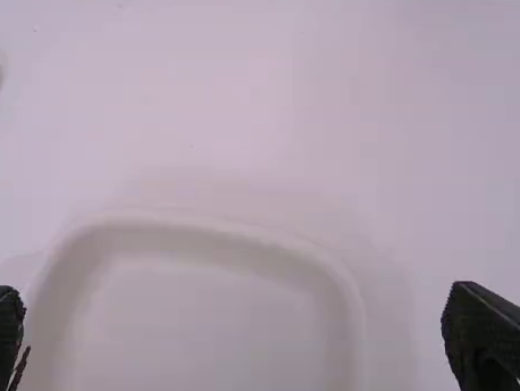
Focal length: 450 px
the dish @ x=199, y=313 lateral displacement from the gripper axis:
left by 0.9 in
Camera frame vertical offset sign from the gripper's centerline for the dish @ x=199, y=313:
down
